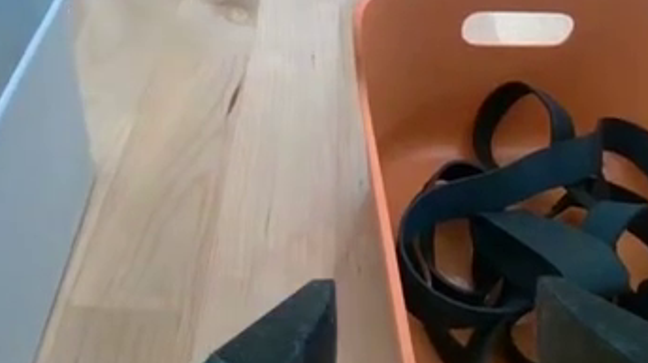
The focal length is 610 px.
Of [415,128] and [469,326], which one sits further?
[415,128]

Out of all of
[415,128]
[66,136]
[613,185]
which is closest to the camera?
[66,136]

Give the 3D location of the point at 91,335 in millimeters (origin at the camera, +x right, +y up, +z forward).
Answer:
(-78, -52, 210)

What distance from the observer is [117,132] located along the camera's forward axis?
285 mm

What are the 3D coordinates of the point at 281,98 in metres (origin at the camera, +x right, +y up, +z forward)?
(-0.020, 0.040, 0.306)

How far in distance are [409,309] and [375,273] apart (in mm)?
25

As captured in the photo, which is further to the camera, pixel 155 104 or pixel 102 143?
pixel 155 104

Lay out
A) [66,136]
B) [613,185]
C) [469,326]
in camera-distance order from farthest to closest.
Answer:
1. [613,185]
2. [66,136]
3. [469,326]

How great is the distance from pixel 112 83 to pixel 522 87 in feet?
0.64

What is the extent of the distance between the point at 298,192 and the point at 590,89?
0.14m

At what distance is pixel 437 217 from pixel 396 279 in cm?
5.8

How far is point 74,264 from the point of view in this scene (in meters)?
0.23

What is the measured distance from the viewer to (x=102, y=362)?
0.668 feet

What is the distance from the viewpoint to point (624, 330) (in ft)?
0.26

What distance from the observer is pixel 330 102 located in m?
0.30

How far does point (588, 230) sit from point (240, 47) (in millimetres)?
212

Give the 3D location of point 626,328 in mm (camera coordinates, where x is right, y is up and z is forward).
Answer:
(41, -20, 79)

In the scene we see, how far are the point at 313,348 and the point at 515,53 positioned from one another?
207 millimetres

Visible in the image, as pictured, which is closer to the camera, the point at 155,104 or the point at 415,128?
the point at 415,128

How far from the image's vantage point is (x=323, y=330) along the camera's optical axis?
0.294 feet

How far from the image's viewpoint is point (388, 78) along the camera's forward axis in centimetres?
24.8

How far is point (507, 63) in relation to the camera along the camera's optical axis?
258 millimetres

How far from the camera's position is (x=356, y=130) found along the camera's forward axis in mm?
291
